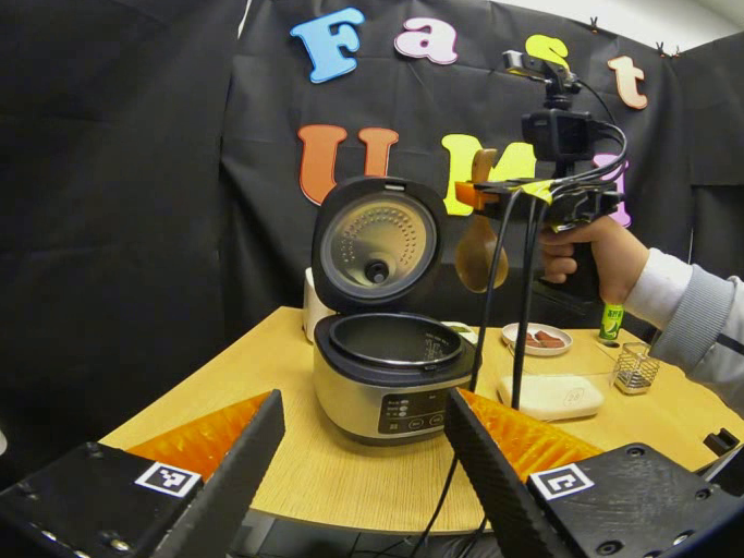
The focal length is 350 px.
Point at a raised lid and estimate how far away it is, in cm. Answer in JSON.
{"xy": [376, 245], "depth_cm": 57.3}
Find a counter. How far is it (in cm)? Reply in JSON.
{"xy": [294, 471], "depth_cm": 32.8}
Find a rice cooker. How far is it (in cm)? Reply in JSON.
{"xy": [388, 373], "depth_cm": 38.9}
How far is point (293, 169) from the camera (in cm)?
102.5
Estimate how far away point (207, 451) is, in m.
0.088
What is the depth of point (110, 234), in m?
0.672
